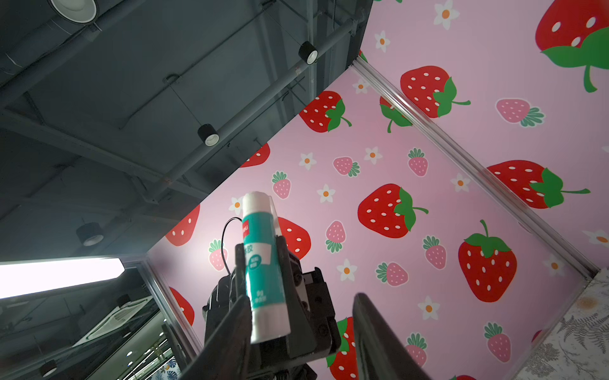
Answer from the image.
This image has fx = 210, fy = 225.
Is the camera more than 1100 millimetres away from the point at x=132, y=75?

yep

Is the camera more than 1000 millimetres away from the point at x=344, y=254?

nope

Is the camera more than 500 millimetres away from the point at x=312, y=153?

yep

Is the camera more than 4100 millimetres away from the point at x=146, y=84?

nope

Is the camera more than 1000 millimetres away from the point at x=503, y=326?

nope

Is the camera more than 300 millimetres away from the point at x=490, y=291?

yep

